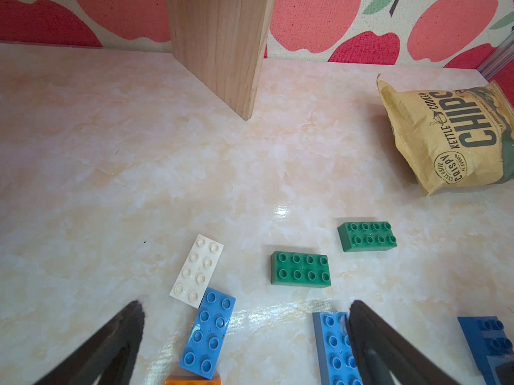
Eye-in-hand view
Coming at the mid-blue brick near (205, 341) from the side opposite the blue brick near (483, 329): is that the left or right in the camera image?
left
Once the picture is rotated 180 degrees, which would have the larger top-origin y pixel value, the blue brick near (483, 329) or the green brick near (297, 269)?
the green brick
If this photo were rotated 90 degrees counterclockwise, would the blue brick near (483, 329) be below or above the mid-blue brick near (205, 341)?
above
If the items were listed from top to bottom as they appear in the image, would the green brick near (297, 269) come after the mid-blue brick near (205, 341)?
no
